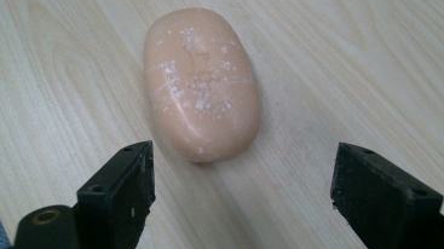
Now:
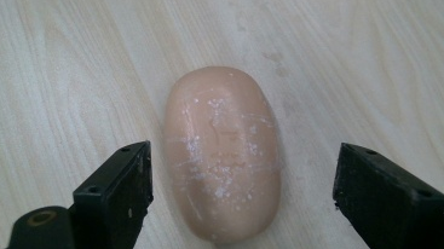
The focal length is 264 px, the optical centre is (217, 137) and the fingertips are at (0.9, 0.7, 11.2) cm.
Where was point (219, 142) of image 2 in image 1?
[194, 63]
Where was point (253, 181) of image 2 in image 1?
[230, 92]
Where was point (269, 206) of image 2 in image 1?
[249, 114]
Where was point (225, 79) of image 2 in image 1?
[194, 13]
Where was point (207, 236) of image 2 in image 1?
[194, 151]
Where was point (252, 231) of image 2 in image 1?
[236, 140]
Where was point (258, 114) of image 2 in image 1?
[227, 37]
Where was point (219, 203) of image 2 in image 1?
[201, 115]
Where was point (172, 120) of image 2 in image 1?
[149, 52]
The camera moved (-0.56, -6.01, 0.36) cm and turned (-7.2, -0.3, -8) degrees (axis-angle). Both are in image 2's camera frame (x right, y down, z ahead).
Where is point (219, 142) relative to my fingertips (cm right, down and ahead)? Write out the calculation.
Match in image 1: (194, 63)
Lens distortion: small
With the camera's turn undone = (194, 63) rotated by (7.2, 0.3, 8) degrees = (208, 23)
Disparity in y = 23 - 142 = -119 px
Pixels from centre = 23 - 137 = -114 px
Depth = (focal length × move down - pixels from centre × move ahead) / disparity = (264 × (-6.01) - (-114) × 0.36) / (-119) = (-1586.64 - (-41.04)) / (-119) = -1545.6 / (-119) = 13.0 cm
Right of the camera = (x - centre x) × depth / focal length = (219 - 217) × 13.0 / 264 = 0.1 cm
Down from the camera = (y - centre y) × depth / focal length = (142 - 137) × 13.0 / 264 = 0.2 cm
Offset = (right, down, depth) - fingertips = (0.1, 0.2, 13.0) - (0.9, 0.7, 11.2) = (-0.8, -0.5, 1.8) cm
Would closing now pinch that exact spot? no
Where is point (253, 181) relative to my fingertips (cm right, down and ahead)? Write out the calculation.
Match in image 1: (230, 92)
Lens distortion: small
With the camera's turn undone = (230, 92) rotated by (7.2, 0.3, 8) degrees = (240, 59)
Disparity in y = 59 - 181 = -122 px
Pixels from centre = 59 - 137 = -78 px
Depth = (focal length × move down - pixels from centre × move ahead) / disparity = (264 × (-6.01) - (-78) × 0.36) / (-122) = (-1586.64 - (-28.08)) / (-122) = -1558.56 / (-122) = 12.8 cm
Right of the camera = (x - centre x) × depth / focal length = (253 - 217) × 12.8 / 264 = 1.7 cm
Down from the camera = (y - centre y) × depth / focal length = (181 - 137) × 12.8 / 264 = 2.1 cm
Offset = (right, down, depth) - fingertips = (1.7, 2.1, 12.8) - (0.9, 0.7, 11.2) = (0.8, 1.4, 1.6) cm
Would closing now pinch that exact spot? no
